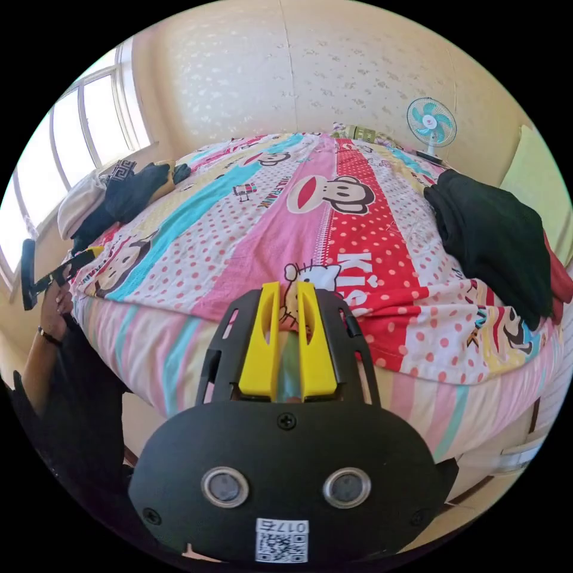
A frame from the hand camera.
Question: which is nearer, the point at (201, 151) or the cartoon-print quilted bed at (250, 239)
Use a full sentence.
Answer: Of the cartoon-print quilted bed at (250, 239) and the point at (201, 151), the one nearer the lens is the cartoon-print quilted bed at (250, 239).

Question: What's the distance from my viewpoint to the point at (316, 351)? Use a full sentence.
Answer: The point at (316, 351) sits 7.4 centimeters from the camera.

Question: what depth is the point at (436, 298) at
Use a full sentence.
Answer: Measured from the camera, the point at (436, 298) is 11.8 centimeters away.

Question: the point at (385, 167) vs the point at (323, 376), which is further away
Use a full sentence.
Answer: Of the pair the point at (385, 167) and the point at (323, 376), the one farther out is the point at (385, 167).

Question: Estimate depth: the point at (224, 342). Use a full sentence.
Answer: The z-distance from the camera to the point at (224, 342) is 7.6 centimeters.

